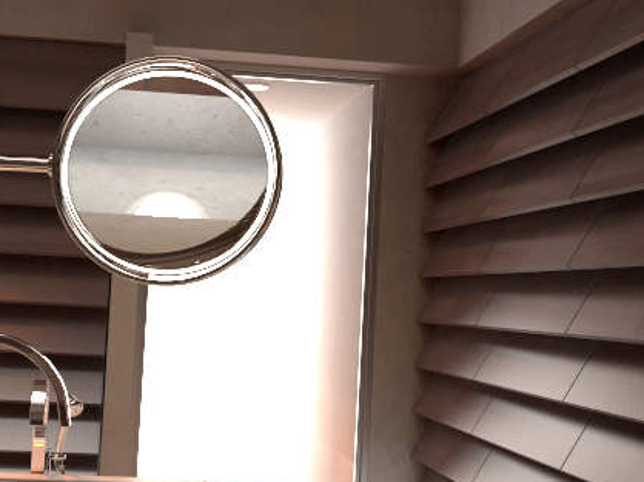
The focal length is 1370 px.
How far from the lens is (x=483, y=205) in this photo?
492cm

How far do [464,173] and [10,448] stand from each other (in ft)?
6.62

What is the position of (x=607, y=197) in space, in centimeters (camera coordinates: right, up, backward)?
(81, 12, -391)

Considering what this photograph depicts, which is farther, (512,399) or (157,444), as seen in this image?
(157,444)

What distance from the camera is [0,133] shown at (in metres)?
5.30

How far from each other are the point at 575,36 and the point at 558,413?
45.0 inches

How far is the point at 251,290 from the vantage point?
5.74 metres

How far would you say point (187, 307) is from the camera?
5.70m

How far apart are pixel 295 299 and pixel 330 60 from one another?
101cm

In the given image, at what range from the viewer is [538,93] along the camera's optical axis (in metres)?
4.69

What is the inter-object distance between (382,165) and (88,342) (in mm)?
1460

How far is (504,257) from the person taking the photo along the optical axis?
4592 mm

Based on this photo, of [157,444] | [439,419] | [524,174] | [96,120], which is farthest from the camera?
[157,444]

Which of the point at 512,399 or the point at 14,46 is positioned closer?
the point at 512,399

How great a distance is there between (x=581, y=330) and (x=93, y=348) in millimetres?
2221

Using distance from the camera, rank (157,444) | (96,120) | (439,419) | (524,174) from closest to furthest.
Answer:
(96,120), (524,174), (439,419), (157,444)

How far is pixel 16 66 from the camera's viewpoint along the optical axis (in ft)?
17.6

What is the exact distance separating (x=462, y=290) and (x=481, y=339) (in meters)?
0.33

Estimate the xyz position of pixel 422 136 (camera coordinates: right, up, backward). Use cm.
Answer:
(43, 45, -584)

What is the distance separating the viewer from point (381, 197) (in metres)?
5.81

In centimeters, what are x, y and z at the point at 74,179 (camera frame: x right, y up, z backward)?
(-20, 5, -108)

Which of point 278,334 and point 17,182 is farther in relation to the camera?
point 278,334

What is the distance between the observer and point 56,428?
17.4 feet
